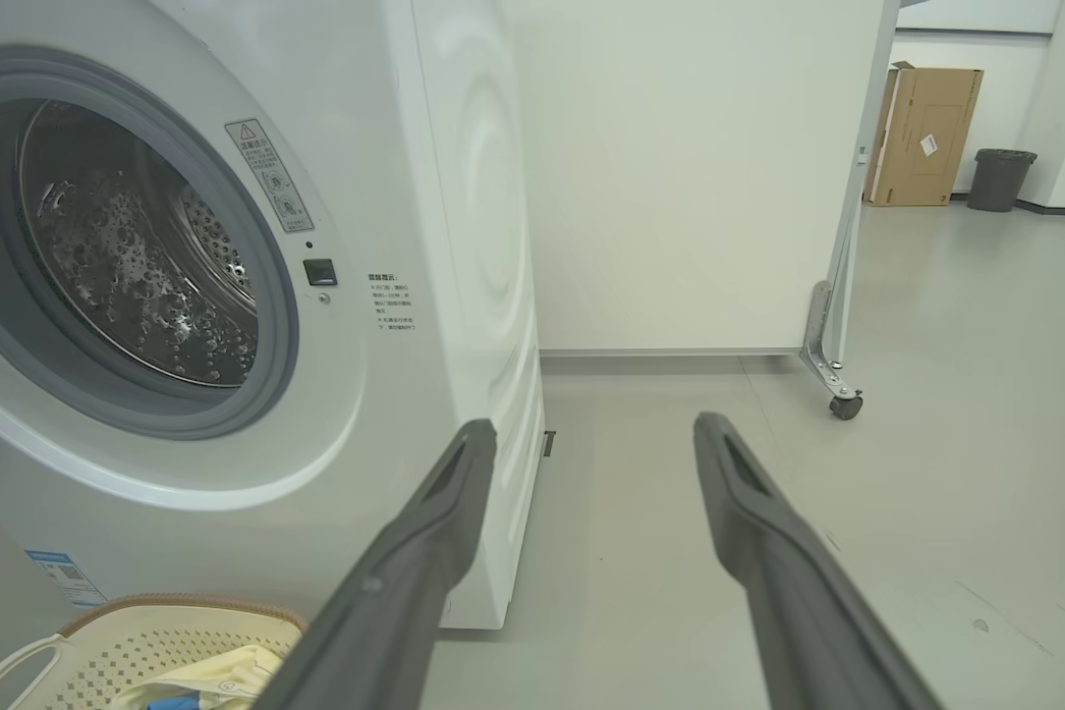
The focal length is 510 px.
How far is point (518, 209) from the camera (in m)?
0.681
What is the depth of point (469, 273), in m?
0.451
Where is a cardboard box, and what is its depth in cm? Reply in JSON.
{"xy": [922, 131], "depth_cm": 241.1}
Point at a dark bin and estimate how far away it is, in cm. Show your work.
Pixel: (999, 177)
Opposite edges: (973, 175), (1021, 184)
Span in pixels = sqrt((1021 - 973)**2 + (184 - 175)**2) = 49 px
True span ~ 25.5 cm
Distance = focal length * true span / span in pixels = 510 * 25.5 / 49 = 265.4 cm
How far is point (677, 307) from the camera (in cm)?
106.7
